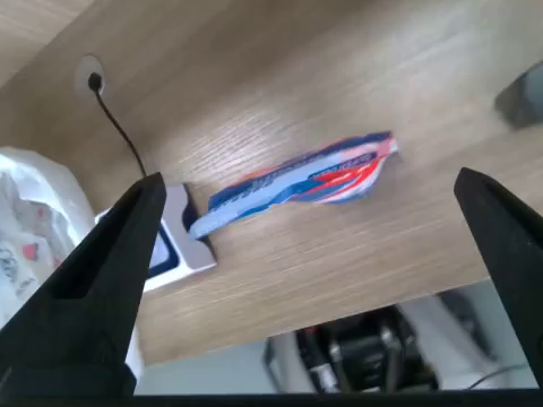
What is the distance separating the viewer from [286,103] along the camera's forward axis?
15.95 inches

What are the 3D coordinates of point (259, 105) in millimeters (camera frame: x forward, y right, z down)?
(418, -13, -111)

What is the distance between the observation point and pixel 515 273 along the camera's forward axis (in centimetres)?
8.9

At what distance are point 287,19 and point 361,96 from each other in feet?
0.39

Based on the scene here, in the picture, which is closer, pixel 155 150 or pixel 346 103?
pixel 346 103

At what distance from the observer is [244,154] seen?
0.43 metres

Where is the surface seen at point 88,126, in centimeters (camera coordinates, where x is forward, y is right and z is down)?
(51.4, -25.2, -10.7)

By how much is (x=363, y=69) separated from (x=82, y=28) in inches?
15.56

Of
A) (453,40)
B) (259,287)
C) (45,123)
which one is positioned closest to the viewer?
(453,40)

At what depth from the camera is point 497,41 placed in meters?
0.33

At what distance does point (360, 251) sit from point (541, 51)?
0.799 ft

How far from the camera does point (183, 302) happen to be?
0.47 m

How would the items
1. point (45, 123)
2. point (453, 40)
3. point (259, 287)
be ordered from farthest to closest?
point (45, 123) > point (259, 287) > point (453, 40)

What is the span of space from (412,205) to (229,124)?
222 millimetres

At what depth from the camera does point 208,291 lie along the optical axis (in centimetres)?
46.0

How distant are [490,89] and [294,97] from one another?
0.619ft

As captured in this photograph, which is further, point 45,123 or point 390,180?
point 45,123

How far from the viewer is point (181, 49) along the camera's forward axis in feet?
1.49

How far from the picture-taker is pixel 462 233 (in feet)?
1.15

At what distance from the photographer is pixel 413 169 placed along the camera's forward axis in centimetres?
36.1

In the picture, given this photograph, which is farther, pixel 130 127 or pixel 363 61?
pixel 130 127

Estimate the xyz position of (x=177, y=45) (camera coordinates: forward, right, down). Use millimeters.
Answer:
(455, -115, -194)

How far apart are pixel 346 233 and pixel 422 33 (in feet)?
0.69
